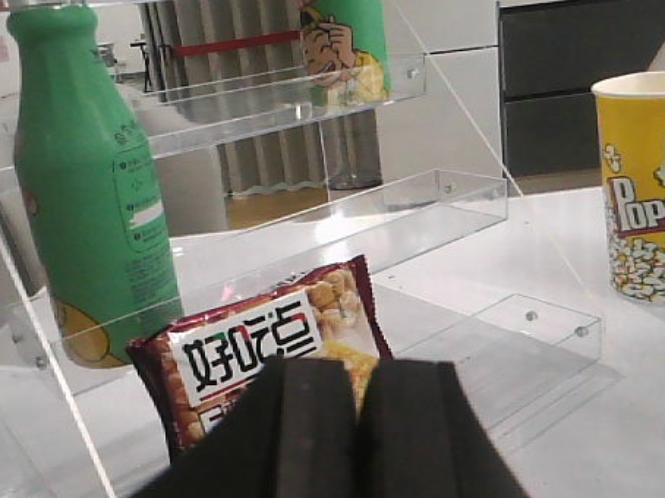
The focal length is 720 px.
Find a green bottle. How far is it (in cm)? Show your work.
Pixel: (90, 170)
Opposite edges: (15, 171), (148, 138)
Size in pixels = √((148 - 15)² + (171 - 138)²) = 137 px
Actual size ≈ 6.5 cm
Distance from the camera = focal length × actual size / size in pixels = 720 × 6.5 / 137 = 34.2 cm
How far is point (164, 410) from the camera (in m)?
0.349
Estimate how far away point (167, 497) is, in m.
0.077
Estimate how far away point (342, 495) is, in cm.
8.3
